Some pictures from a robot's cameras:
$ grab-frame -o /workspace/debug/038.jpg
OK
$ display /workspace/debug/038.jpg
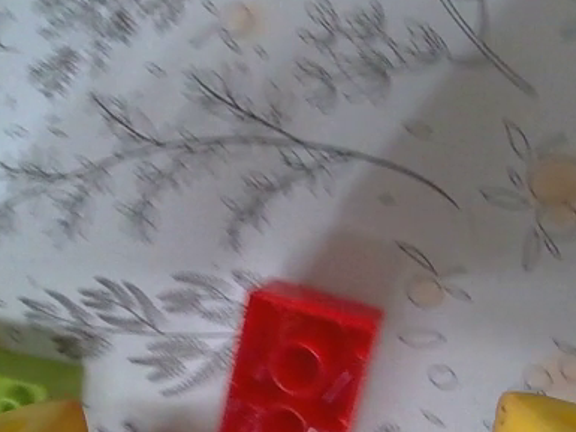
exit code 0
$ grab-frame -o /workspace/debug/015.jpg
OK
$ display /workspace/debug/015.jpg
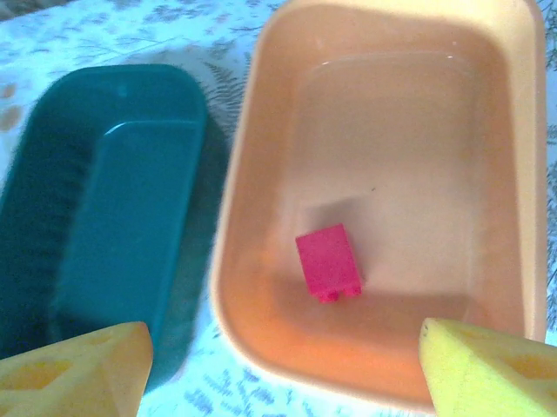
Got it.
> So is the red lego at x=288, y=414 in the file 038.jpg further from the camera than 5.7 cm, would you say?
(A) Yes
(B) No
A
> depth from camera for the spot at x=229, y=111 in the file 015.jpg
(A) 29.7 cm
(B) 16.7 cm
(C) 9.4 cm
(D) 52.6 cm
A
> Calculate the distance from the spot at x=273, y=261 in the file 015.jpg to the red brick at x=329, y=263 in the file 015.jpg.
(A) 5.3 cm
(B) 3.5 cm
A
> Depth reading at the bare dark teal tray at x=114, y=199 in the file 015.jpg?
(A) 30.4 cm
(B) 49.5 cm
A
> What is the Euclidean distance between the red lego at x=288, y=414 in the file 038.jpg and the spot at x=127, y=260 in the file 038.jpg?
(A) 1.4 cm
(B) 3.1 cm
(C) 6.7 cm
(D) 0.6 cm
C
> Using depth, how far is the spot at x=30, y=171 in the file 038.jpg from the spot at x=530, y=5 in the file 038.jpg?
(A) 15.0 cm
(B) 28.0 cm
A
